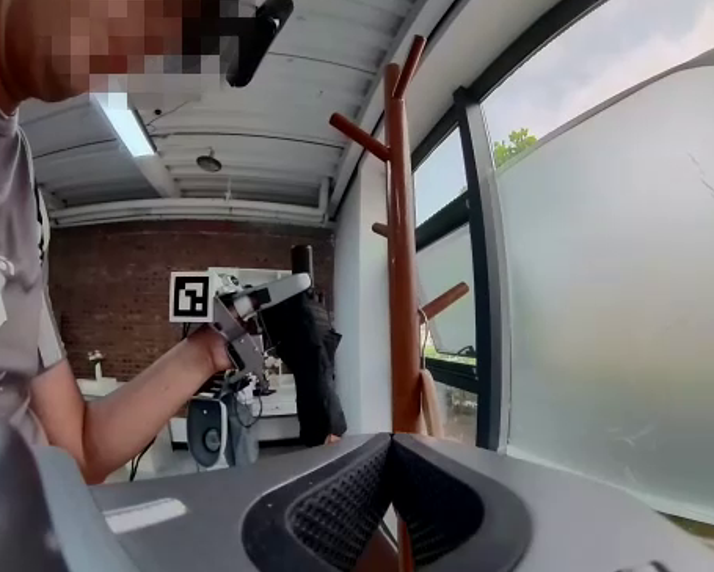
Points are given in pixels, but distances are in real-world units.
The direct distance between pixel (415, 294) and pixel (361, 250) works out to 157 cm.
Seen from the camera, pixel (546, 203) lies further off than pixel (415, 294) by about 44 cm.
Comparing how far pixel (222, 250) and pixel (361, 250) are from the camera, the nearer is pixel (361, 250).
The real-world distance between pixel (546, 203) and pixel (294, 233) is approximately 263 cm.
The distance from the camera to pixel (229, 211) comes out to 244 cm.
